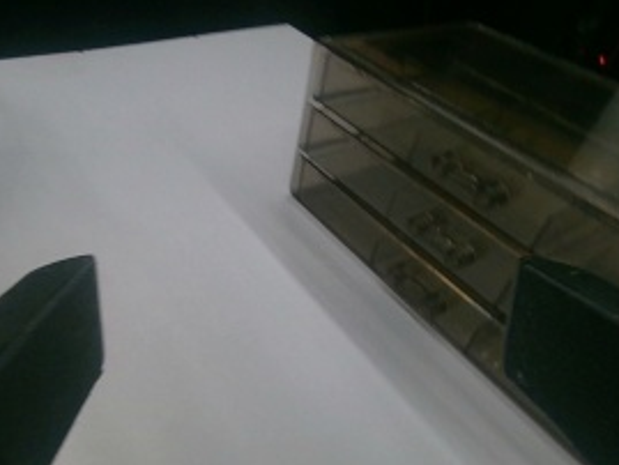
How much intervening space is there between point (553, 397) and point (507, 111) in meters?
0.266

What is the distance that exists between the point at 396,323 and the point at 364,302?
0.065ft

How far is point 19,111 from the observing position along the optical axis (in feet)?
1.205

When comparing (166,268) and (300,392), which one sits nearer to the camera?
(300,392)

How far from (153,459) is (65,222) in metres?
0.158

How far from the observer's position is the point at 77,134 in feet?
1.166

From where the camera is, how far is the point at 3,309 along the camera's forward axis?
69mm

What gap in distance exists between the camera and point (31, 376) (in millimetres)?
64

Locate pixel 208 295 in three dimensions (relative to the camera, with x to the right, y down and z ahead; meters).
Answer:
(-0.053, 0.033, 0.258)

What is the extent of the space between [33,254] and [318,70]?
189mm

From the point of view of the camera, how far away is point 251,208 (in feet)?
1.057

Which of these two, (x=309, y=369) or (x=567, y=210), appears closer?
(x=567, y=210)

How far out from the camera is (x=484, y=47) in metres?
0.329

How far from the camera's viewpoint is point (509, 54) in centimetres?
31.9

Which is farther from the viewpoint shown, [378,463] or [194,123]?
[194,123]

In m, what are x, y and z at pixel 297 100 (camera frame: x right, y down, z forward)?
(-0.012, -0.119, 0.457)

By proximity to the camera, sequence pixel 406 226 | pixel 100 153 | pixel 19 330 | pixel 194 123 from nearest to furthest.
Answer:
pixel 19 330 → pixel 406 226 → pixel 100 153 → pixel 194 123

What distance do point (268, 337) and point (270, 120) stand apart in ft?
0.741

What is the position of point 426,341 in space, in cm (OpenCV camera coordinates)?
(5.9, 5.6, 26.1)

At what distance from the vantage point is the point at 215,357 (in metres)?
0.229

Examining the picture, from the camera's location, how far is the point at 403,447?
0.213m

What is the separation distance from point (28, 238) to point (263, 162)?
16.9 centimetres

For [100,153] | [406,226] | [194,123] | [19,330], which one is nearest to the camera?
[19,330]
